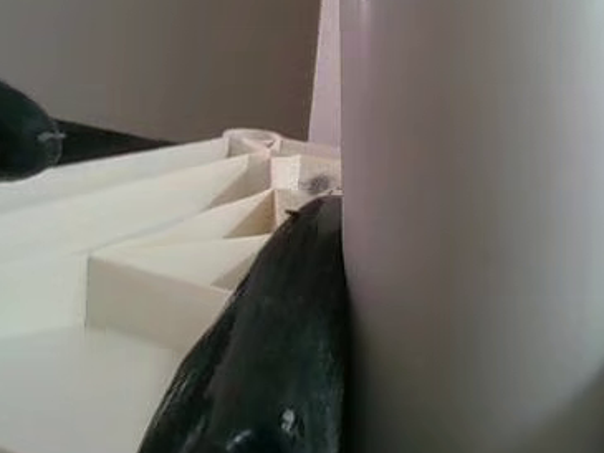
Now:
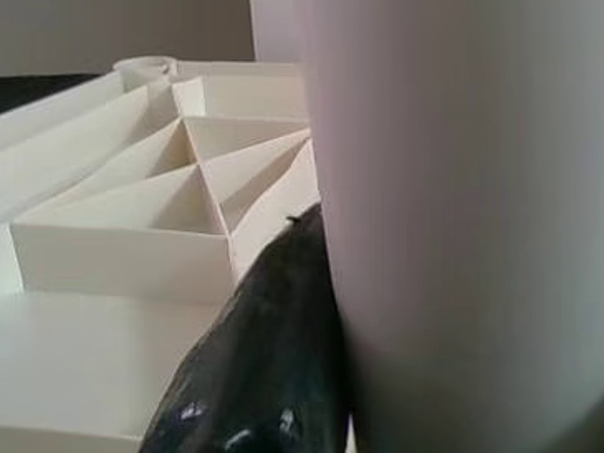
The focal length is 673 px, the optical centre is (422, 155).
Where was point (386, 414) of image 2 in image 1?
on the gripper
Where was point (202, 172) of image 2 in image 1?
hidden
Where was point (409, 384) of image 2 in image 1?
on the gripper
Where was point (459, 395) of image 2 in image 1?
moved
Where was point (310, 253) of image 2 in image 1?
on the gripper
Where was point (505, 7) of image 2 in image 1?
out of view
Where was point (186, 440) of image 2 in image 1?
on the gripper
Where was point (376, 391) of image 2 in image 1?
on the gripper
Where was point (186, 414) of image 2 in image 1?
on the gripper
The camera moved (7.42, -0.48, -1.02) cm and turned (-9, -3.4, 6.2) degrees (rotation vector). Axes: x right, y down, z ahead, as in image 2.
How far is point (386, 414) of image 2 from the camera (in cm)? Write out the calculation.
Same point in image 1: it moves with the camera, so can't triangulate
Estimated depth ≈ 6.8 cm
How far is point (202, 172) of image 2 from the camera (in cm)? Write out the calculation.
Same point in image 1: hidden, so can't triangulate
Estimated depth ≈ 30.6 cm
